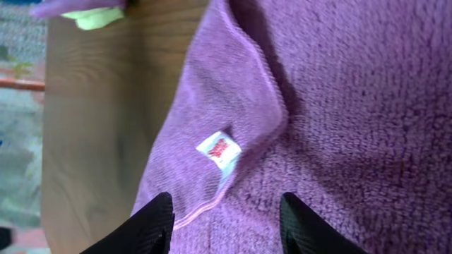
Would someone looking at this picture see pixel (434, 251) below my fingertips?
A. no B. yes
B
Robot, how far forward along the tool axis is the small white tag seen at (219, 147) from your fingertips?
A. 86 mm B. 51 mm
B
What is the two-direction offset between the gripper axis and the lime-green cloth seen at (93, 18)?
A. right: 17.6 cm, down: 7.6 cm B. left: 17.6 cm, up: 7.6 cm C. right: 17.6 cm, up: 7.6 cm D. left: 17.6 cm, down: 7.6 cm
B
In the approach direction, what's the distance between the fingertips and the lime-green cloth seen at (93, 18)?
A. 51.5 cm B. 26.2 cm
B
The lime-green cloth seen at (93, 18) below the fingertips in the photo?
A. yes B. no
B
